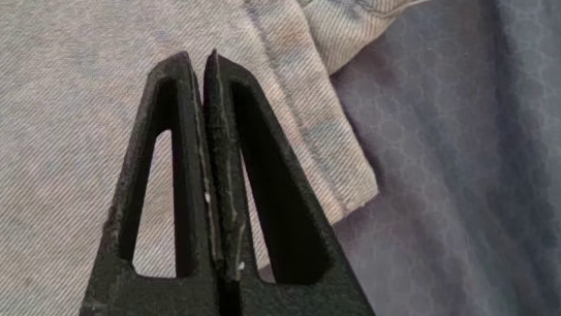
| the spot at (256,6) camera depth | 209 mm. |
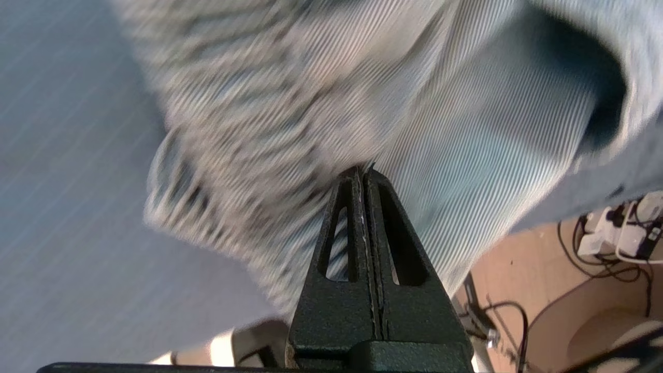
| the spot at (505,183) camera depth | 148 mm. |
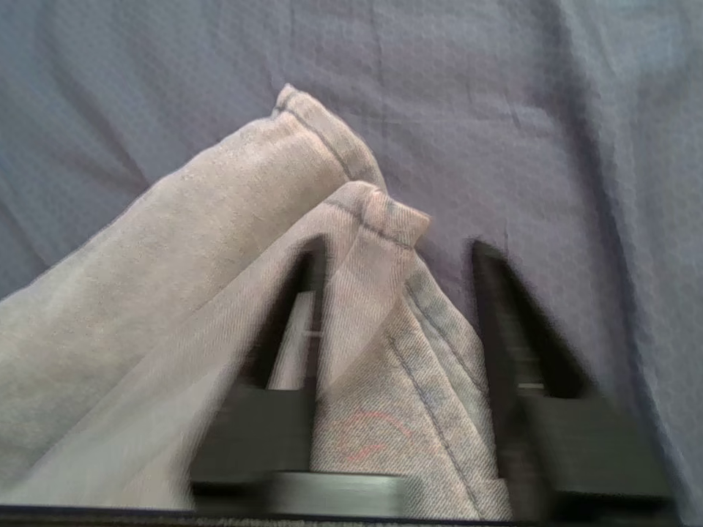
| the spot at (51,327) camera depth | 230 mm. |
